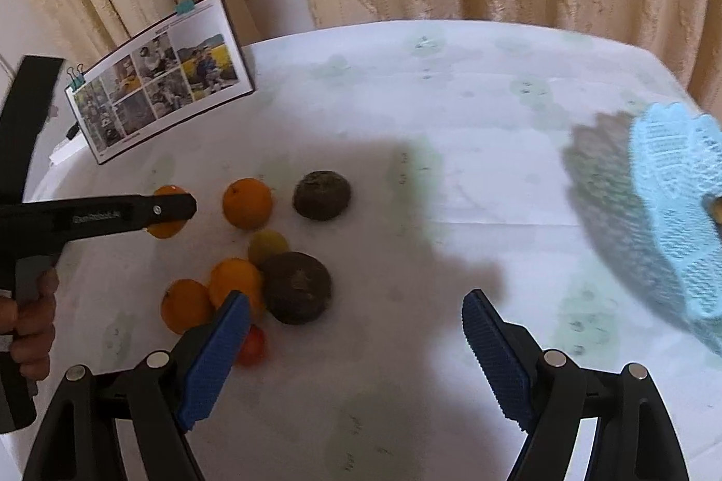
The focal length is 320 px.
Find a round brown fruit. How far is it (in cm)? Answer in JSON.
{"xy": [297, 281], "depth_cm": 17.5}
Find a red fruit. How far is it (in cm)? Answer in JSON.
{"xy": [254, 349], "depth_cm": 16.3}
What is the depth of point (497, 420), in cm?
12.5
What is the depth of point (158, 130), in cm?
37.8
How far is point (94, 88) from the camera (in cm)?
32.2
